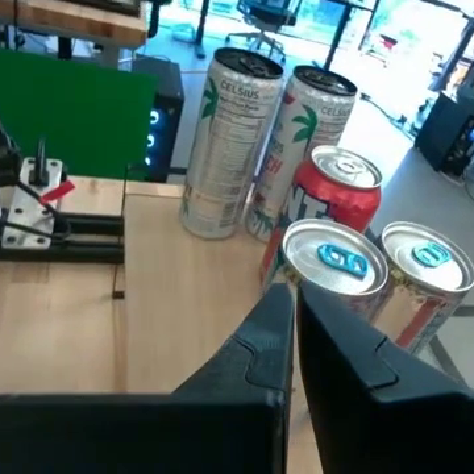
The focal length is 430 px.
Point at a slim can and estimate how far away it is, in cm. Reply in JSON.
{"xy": [242, 87], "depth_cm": 30.3}
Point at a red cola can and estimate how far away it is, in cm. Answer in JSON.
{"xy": [336, 186], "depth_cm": 28.6}
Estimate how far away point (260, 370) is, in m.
0.064
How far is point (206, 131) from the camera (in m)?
0.333
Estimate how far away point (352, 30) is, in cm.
431.8
